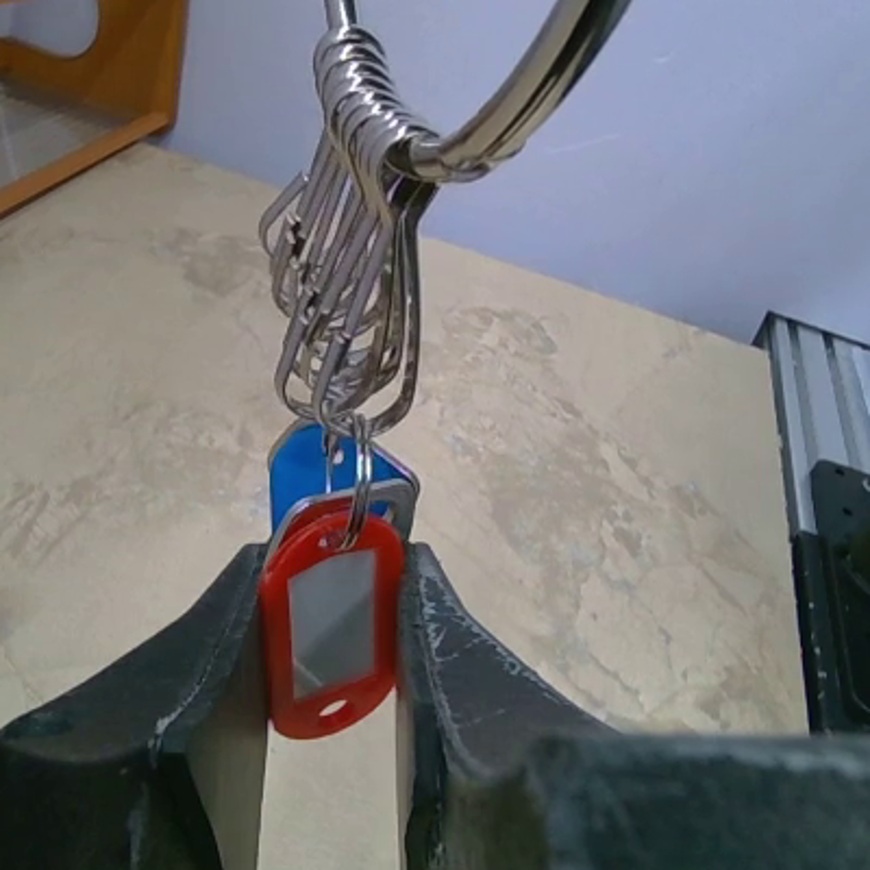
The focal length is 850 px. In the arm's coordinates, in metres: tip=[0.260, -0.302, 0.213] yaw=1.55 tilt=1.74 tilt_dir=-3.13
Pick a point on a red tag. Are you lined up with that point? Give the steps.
Red tag: at (303, 712)
Going straight down, the gripper lands at: (338, 562)
Error right in the image ~ -0.004 m
Error up in the image ~ -0.026 m
Image right, in the arm's axes = (cos(yaw), sin(yaw)) = (cos(1.55), sin(1.55)) = (0.021, 1.000)
Image up, in the arm's axes = (-sin(yaw), cos(yaw)) = (-1.000, 0.021)
Move = error right * image right + error up * image up = -0.004 * (0.021, 1.000) + (-0.026) * (-1.000, 0.021) = (0.026, -0.005) m
Target = tip + move = (0.260, -0.302) + (0.026, -0.005) = (0.286, -0.307) m
Distance to move = sqrt(0.026**2 + (-0.005)**2) = 0.026 m
Lined up (within 0.02 m)? 0.026 >= 0.02, so no
